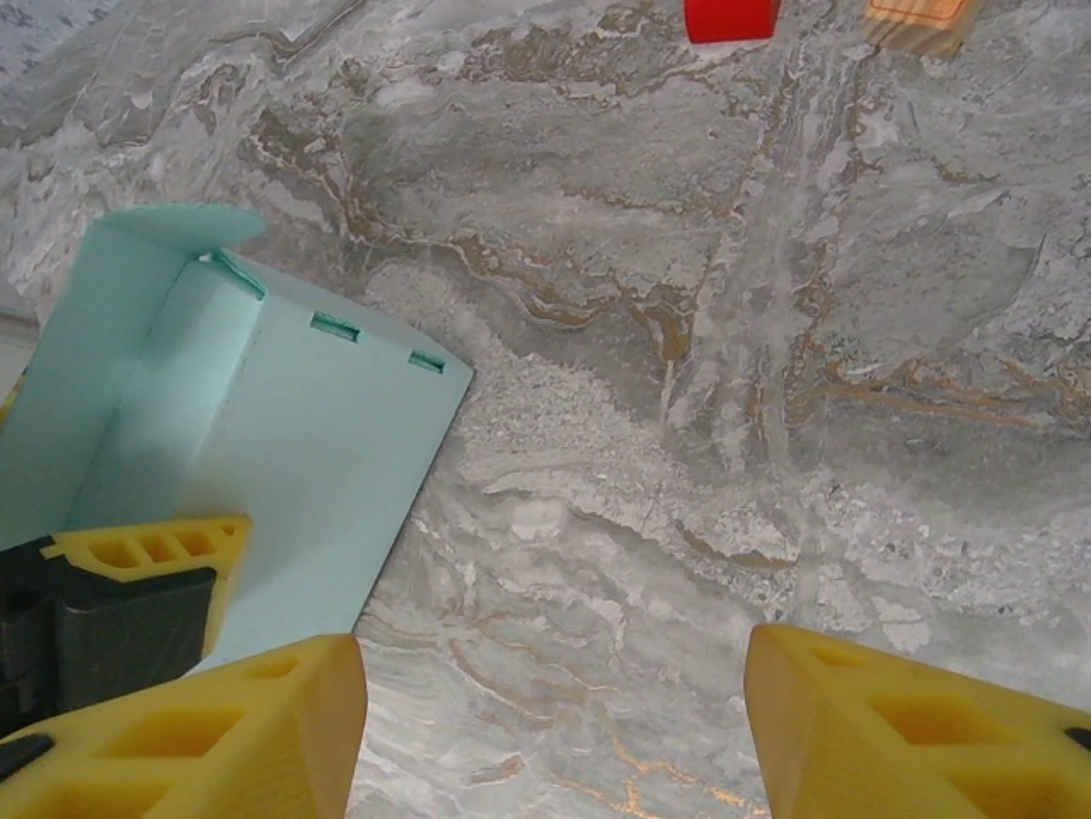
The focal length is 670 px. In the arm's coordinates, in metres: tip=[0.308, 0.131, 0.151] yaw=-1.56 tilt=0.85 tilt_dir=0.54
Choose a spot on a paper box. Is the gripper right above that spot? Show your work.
Paper box: pixel (202, 383)
Where the gripper would land: (772, 620)
Gap right in the image ≈ -0.135 m
Gap up in the image ≈ 0.071 m
Image right, in the arm's axes = (cos(yaw), sin(yaw)) = (cos(-1.56), sin(-1.56)) = (0.011, -1.000)
Image up, in the arm's axes = (-sin(yaw), cos(yaw)) = (1.000, 0.011)
Move = gap right × image right + gap up × image up = -0.135 × (0.011, -1.000) + 0.071 × (1.000, 0.011) = (0.070, 0.136) m
Goal = tip + move = (0.308, 0.131) + (0.070, 0.136) = (0.378, 0.267) m
Length of the move = √(0.070² + 0.136²) = 0.153 m
Lined up (within 0.02 m)? 0.153 ≥ 0.02, so no
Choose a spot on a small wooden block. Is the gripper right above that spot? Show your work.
Small wooden block: pixel (923, 26)
Where the gripper would land: (772, 620)
Gap right in the image ≈ 0.068 m
Gap up in the image ≈ 0.175 m
Image right, in the arm's axes = (cos(yaw), sin(yaw)) = (cos(-1.56), sin(-1.56)) = (0.011, -1.000)
Image up, in the arm's axes = (-sin(yaw), cos(yaw)) = (1.000, 0.011)
Move = gap right × image right + gap up × image up = 0.068 × (0.011, -1.000) + 0.175 × (1.000, 0.011) = (0.176, -0.066) m
Goal = tip + move = (0.308, 0.131) + (0.176, -0.066) = (0.484, 0.065) m
Length of the move = √(0.176² + (-0.066)²) = 0.188 m
Lined up (within 0.02 m)? 0.188 ≥ 0.02, so no
